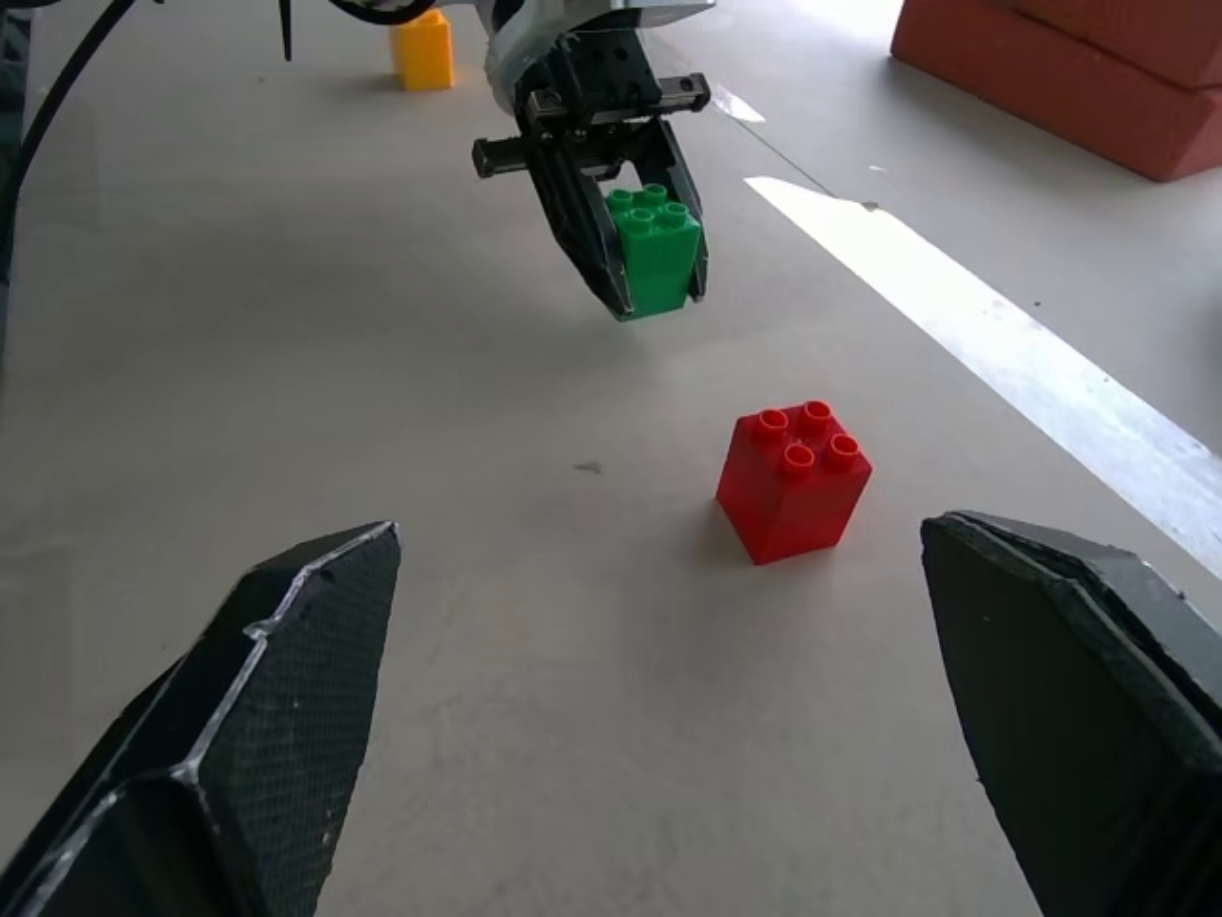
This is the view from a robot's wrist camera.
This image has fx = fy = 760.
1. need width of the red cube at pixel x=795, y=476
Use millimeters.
about 48 mm
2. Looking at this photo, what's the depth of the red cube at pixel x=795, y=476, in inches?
about 8.3 in
